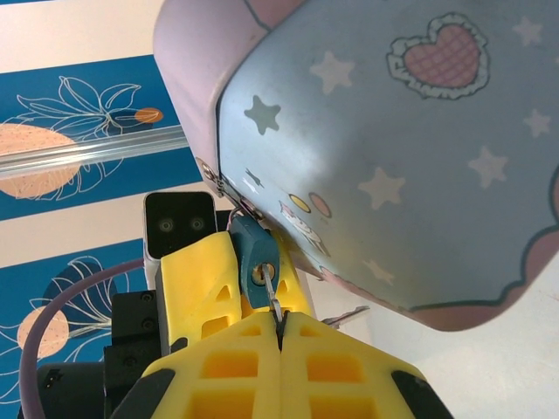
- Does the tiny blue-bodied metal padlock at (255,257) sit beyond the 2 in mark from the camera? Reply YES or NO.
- YES
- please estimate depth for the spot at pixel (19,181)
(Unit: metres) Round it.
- Depth: 0.80 m.
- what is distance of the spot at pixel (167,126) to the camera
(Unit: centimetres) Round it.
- Looks like 83 cm.
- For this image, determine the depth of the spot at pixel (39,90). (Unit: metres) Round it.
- I'd estimate 0.62 m.
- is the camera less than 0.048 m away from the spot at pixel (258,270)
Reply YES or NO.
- NO
